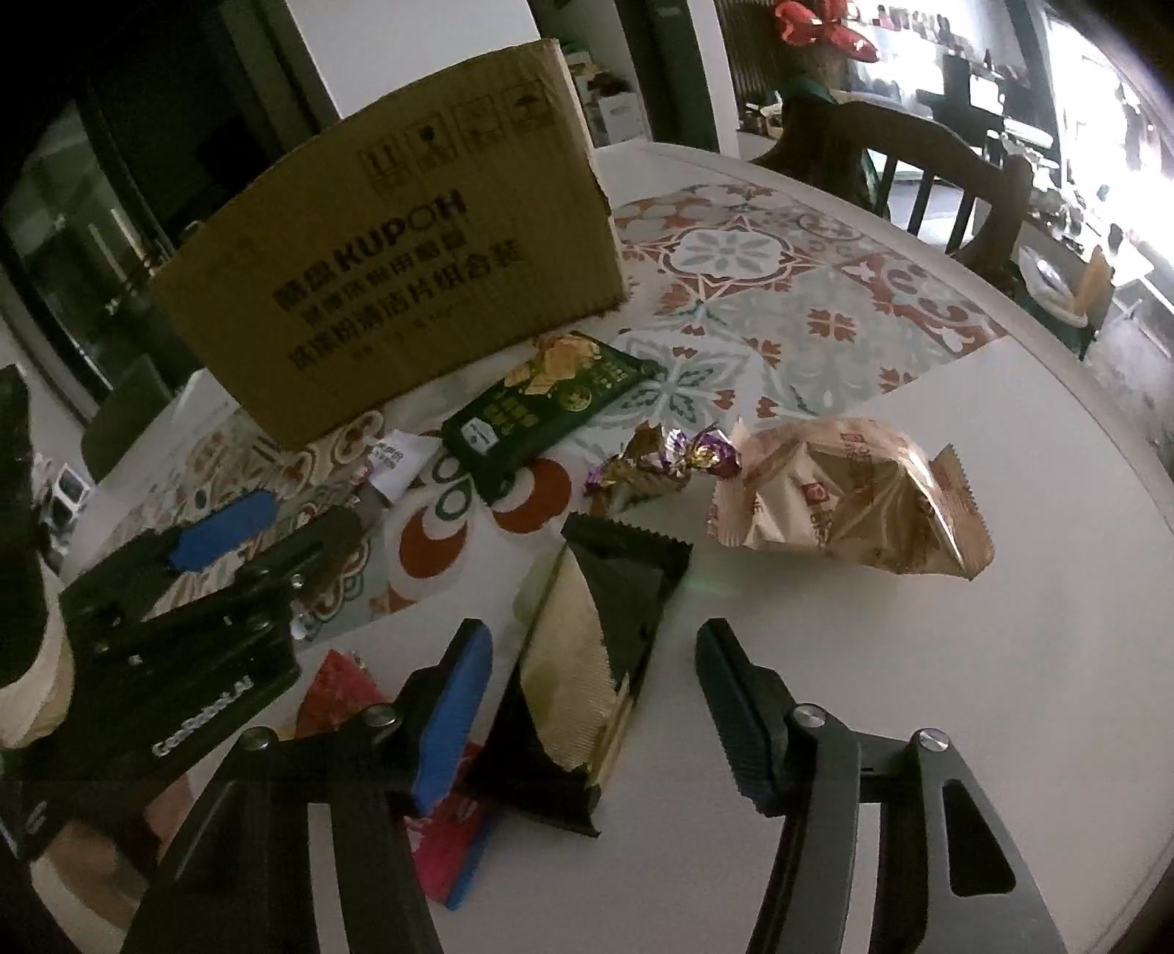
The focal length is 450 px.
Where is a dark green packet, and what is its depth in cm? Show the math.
Pixel: (543, 410)
Opposite edges: (460, 468), (612, 348)
Size in the image = sqrt((612 - 460)^2 + (468 - 348)^2) = 194 px
Real size ≈ 8.5 cm
Depth = focal length * real size / size in the image = 450 * 8.5 / 194 = 19.7 cm
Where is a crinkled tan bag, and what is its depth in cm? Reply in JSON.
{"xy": [843, 500], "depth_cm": 10.4}
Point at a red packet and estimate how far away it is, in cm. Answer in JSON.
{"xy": [439, 843], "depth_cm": 9.7}
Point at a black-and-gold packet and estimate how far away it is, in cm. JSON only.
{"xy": [587, 646], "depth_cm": 11.4}
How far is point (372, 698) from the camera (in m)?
0.122
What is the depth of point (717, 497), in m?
0.121
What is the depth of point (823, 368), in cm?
17.0
